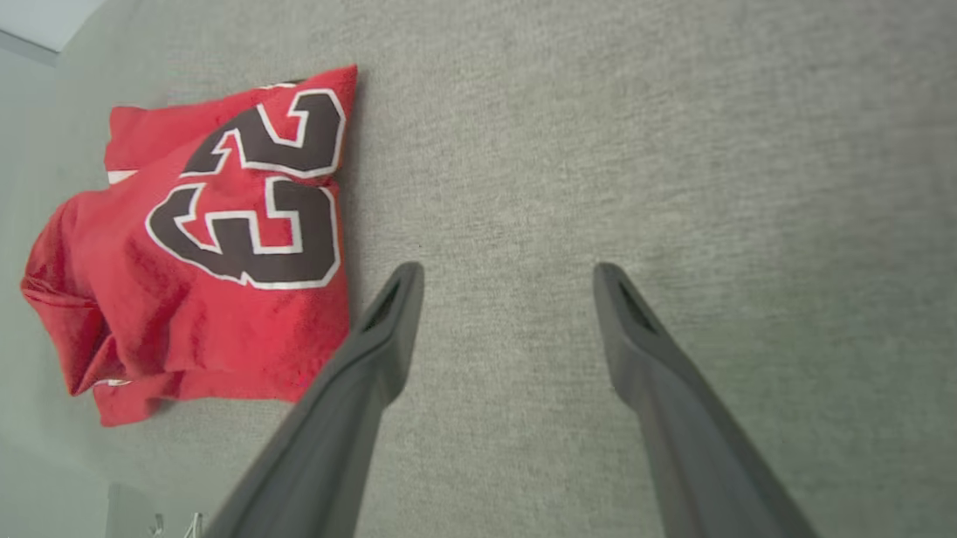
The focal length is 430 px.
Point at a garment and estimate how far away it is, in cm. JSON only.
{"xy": [186, 286], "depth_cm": 18.7}
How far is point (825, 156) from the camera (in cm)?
11.2
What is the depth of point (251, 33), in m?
0.242
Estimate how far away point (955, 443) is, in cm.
9.5
